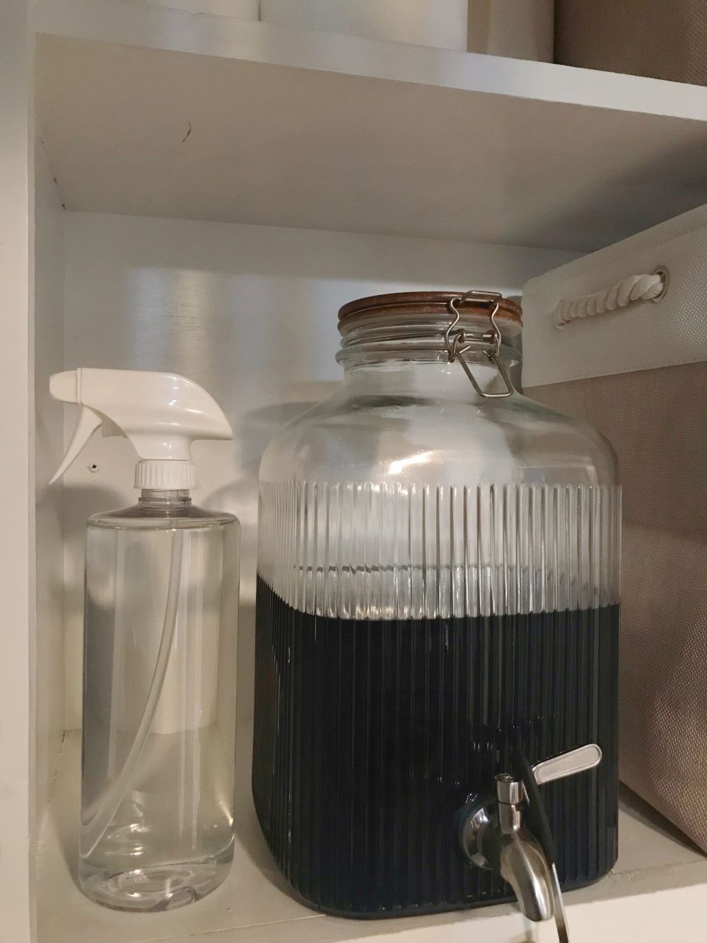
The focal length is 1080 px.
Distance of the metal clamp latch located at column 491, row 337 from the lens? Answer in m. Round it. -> Its depth is about 0.52 m.
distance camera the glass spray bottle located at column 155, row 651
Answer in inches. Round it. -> It's about 20 in away.
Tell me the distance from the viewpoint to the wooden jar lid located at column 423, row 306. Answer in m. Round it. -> 0.51 m from the camera.
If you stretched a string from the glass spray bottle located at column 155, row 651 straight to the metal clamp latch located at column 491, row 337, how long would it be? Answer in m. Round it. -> 0.22 m
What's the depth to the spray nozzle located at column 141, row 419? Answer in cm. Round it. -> Roughly 50 cm from the viewpoint.
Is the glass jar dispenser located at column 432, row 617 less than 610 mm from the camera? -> Yes
